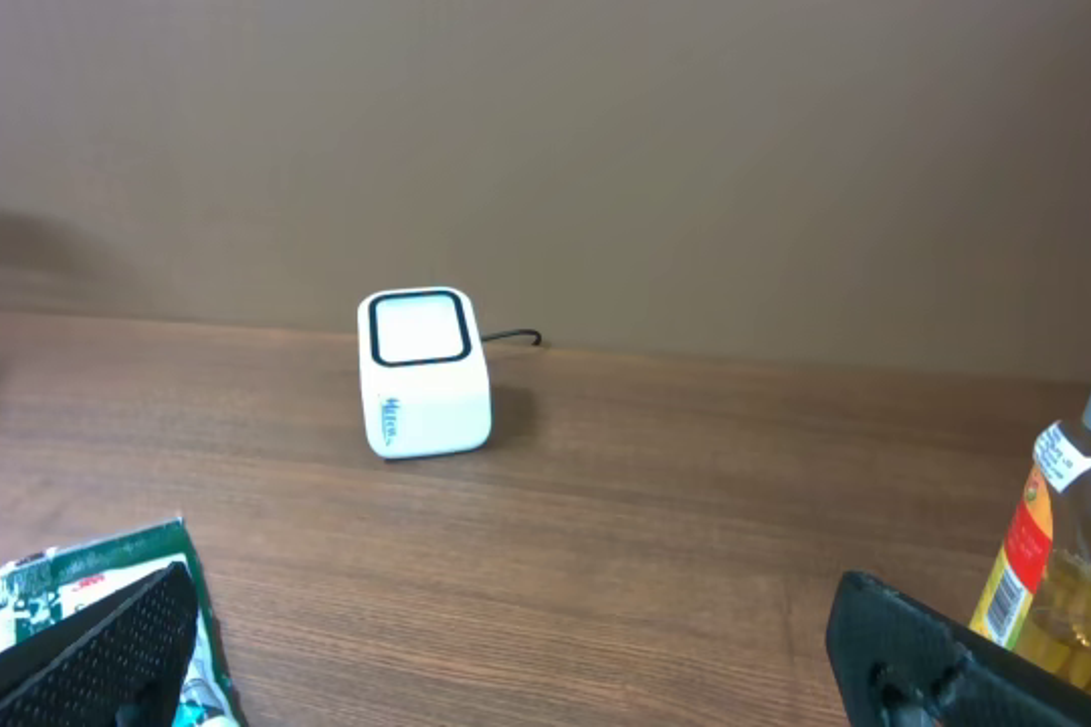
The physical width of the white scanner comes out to 3.4 in.
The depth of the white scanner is 17.9 in.
